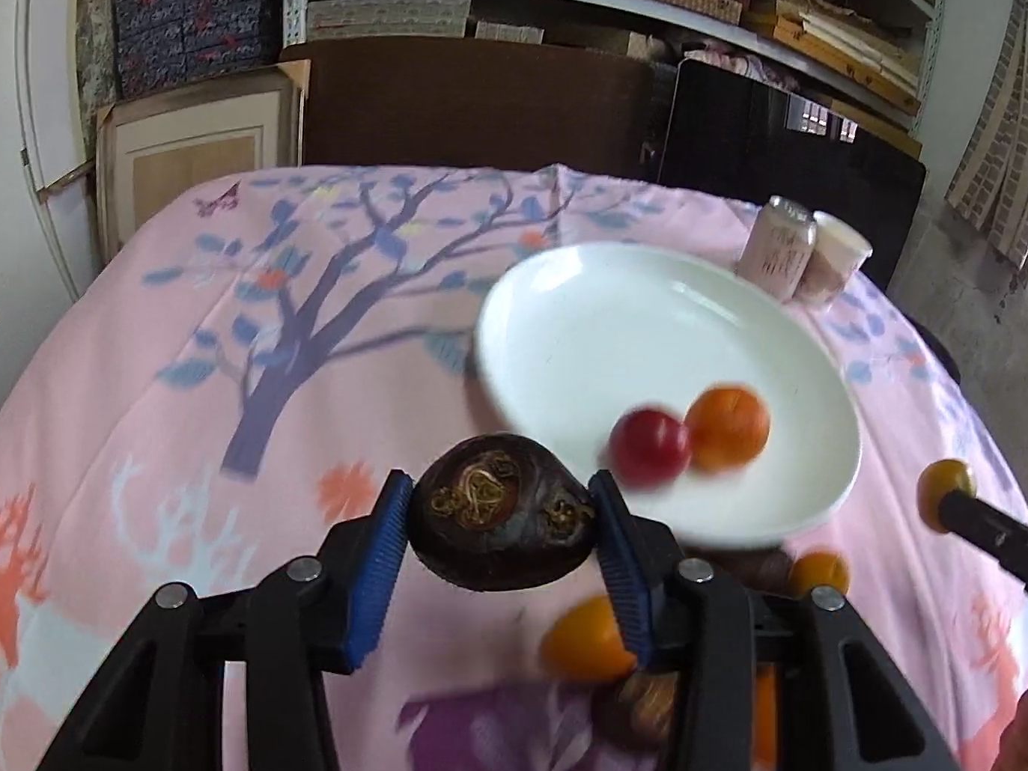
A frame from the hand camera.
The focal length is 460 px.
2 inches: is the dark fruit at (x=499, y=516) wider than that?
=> no
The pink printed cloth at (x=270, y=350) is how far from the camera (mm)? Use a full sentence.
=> The pink printed cloth at (x=270, y=350) sits 275 millimetres from the camera.
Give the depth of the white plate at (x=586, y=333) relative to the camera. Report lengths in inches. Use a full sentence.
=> Measured from the camera, the white plate at (x=586, y=333) is 12.3 inches away.
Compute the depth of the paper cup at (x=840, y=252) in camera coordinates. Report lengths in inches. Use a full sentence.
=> The paper cup at (x=840, y=252) appears at a camera distance of 13.6 inches.
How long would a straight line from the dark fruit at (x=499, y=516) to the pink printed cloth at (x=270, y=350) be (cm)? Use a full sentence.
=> The dark fruit at (x=499, y=516) and the pink printed cloth at (x=270, y=350) are 23.6 centimetres apart.
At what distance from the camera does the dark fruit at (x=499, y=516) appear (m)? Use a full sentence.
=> The range from the camera to the dark fruit at (x=499, y=516) is 0.097 metres.
